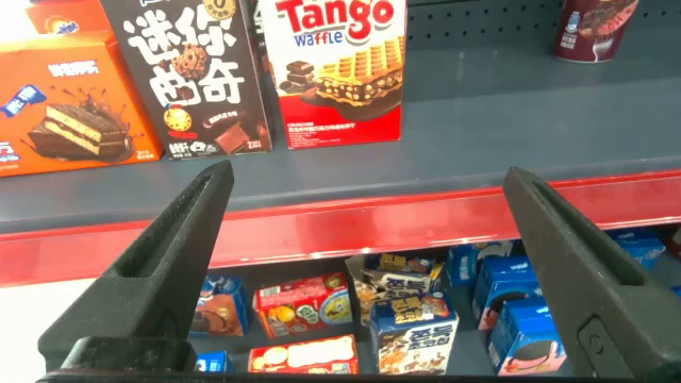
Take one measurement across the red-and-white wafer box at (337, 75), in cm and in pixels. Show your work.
True span: about 9.8 cm
Edges: (272, 75), (403, 75)
Apparent span = 403 - 272 = 131 px
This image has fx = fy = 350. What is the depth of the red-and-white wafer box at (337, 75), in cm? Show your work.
Distance from the camera = focal length * true span / apparent span = 350 * 9.8 / 131 = 26.2 cm
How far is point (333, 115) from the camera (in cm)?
28.3
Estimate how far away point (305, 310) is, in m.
0.567
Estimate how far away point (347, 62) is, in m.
0.257
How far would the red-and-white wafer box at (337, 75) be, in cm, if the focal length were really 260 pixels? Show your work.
Distance from the camera = focal length * true span / apparent span = 260 * 9.8 / 131 = 19.5 cm
